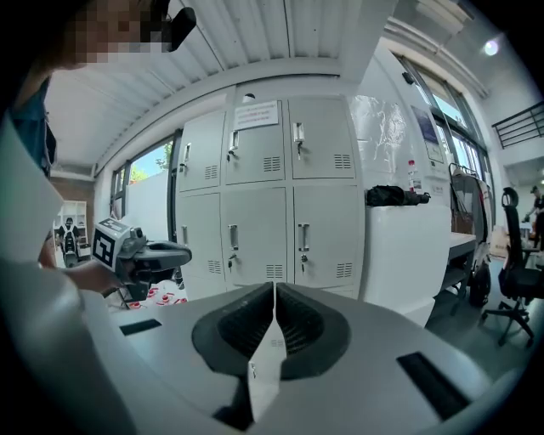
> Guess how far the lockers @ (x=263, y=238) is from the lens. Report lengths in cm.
Roughly 53.5 cm.
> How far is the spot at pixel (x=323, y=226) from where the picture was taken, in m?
Maybe 0.498 m.
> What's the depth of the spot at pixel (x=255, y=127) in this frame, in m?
It's about 0.537 m away.
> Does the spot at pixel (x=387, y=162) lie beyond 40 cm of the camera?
yes
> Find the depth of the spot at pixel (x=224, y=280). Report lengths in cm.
I'd say 57.1 cm.
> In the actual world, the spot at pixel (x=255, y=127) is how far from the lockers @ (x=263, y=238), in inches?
Looks like 20.6 in.
